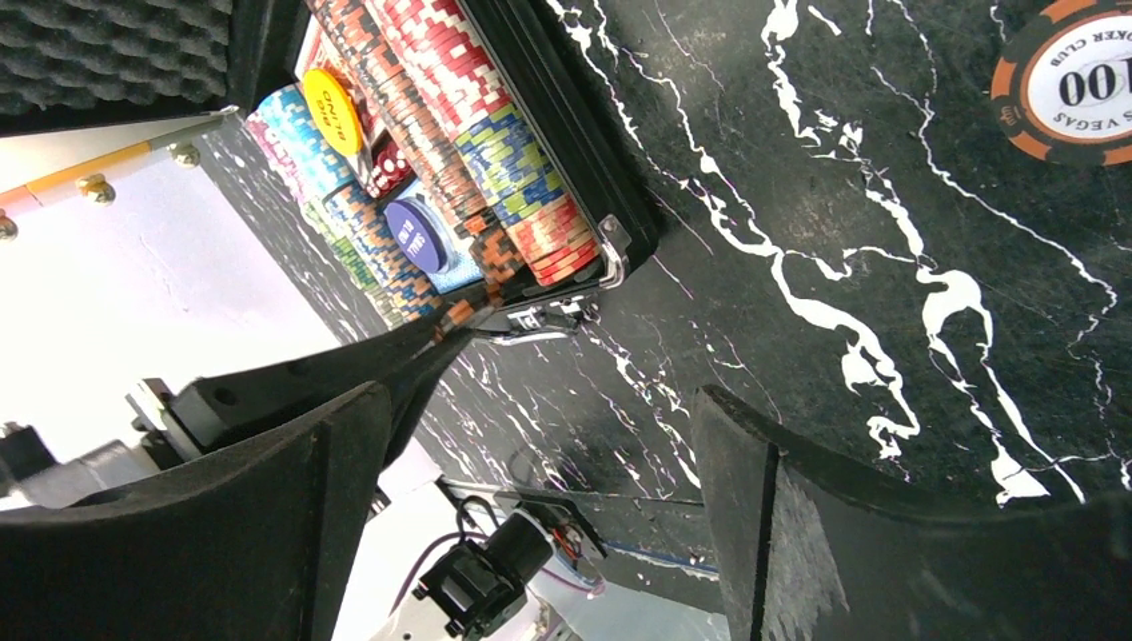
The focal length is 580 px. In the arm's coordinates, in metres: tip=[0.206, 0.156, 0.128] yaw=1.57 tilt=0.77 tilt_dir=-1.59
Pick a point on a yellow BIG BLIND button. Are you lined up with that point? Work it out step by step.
Yellow BIG BLIND button: pixel (327, 99)
Spot straight below the gripper: (767, 197)
Offset right in the picture ≈ -0.239 m
Offset up in the picture ≈ -0.034 m (measured in the arm's xy plane; from this camera angle, the point appears above the landing spot)
Picture right, in the arm's axes = (cos(yaw), sin(yaw)) = (cos(1.57), sin(1.57)) = (0.001, 1.000)
Picture up, in the arm's axes = (-sin(yaw), cos(yaw)) = (-1.000, 0.001)
Move = offset right * picture right + offset up * picture up = -0.239 * (0.001, 1.000) + (-0.034) * (-1.000, 0.001) = (0.034, -0.239) m
New position = tip + move = (0.206, 0.156) + (0.034, -0.239) = (0.240, -0.083) m
Length of the move = sqrt(0.034^2 + (-0.239)^2) = 0.241 m
Lined up (within 0.02 m)? 0.241 >= 0.02, so no
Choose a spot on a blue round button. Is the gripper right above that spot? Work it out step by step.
Blue round button: pixel (418, 239)
Spot straight below the gripper: (767, 197)
Offset right in the picture ≈ -0.174 m
Offset up in the picture ≈ -0.096 m
Picture right, in the arm's axes = (cos(yaw), sin(yaw)) = (cos(1.57), sin(1.57)) = (0.001, 1.000)
Picture up, in the arm's axes = (-sin(yaw), cos(yaw)) = (-1.000, 0.001)
Move = offset right * picture right + offset up * picture up = -0.174 * (0.001, 1.000) + (-0.096) * (-1.000, 0.001) = (0.096, -0.174) m
New position = tip + move = (0.206, 0.156) + (0.096, -0.174) = (0.302, -0.018) m
Length of the move = sqrt(0.096^2 + (-0.174)^2) = 0.199 m
Lined up (within 0.02 m)? 0.199 >= 0.02, so no
